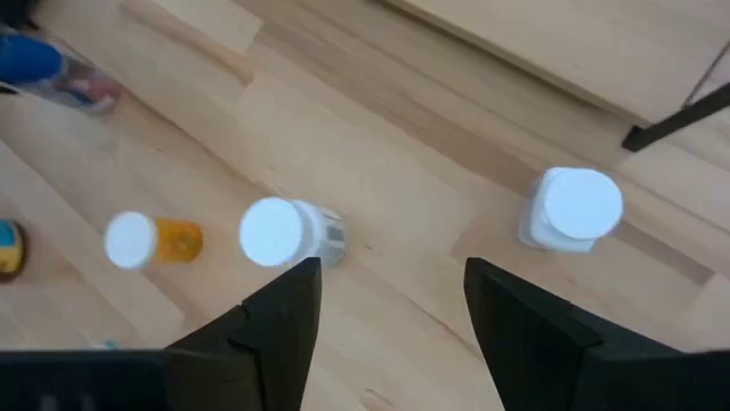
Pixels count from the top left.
If the arm picks up objects in order from the left of the image to the right, which does it grab first, the small white-capped bottle seen at (574, 210) or the white cap seen at (130, 240)?
=> the white cap
Would it be false to say the small white-capped bottle seen at (574, 210) is to the left of the white cap seen at (130, 240) from the camera's view?
=> yes
